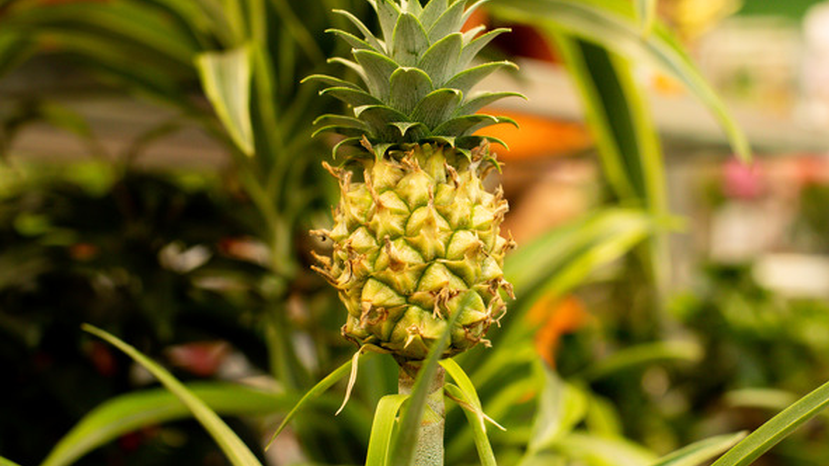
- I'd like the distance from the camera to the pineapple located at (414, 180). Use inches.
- Somewhere near 21.6in.
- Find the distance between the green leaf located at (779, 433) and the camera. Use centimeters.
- About 52.1cm from the camera.
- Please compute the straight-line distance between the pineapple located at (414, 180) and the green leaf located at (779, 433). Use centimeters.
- Somewhere around 19.0cm.
